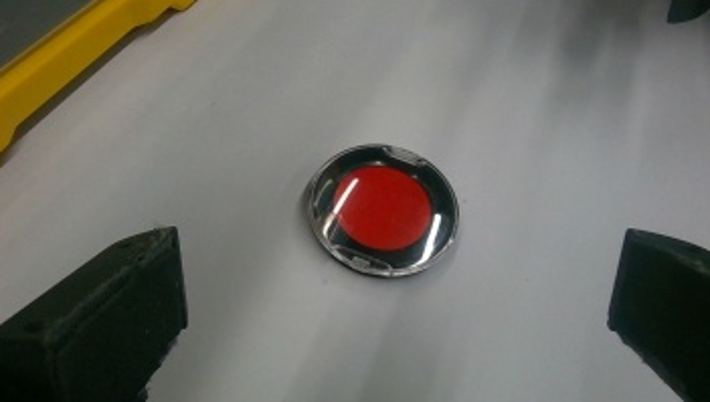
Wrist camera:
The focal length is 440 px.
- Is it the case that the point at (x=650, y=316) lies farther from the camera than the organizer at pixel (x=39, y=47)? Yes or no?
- no
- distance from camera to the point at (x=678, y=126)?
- about 24.2 cm
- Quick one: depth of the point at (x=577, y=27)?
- about 28.4 cm
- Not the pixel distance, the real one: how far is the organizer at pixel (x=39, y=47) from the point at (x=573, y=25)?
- about 29.6 cm
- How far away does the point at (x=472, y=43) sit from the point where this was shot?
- about 26.4 cm
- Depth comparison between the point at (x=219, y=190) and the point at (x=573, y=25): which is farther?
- the point at (x=573, y=25)
